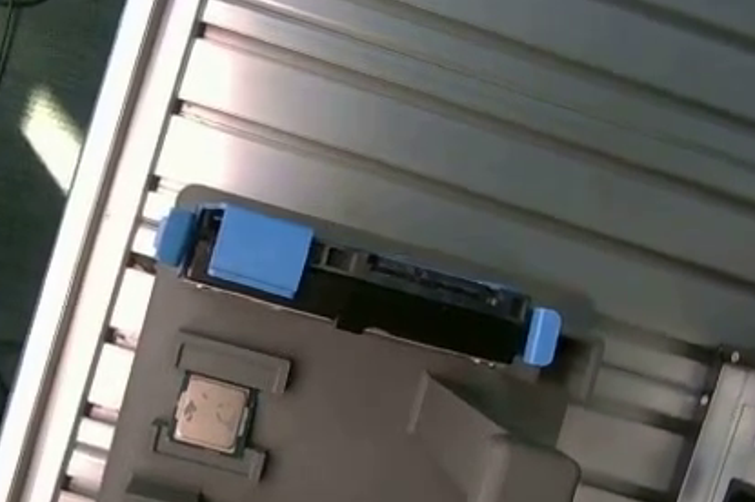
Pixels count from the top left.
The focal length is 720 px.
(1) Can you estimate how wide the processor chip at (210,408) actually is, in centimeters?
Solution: 3.5 centimeters.
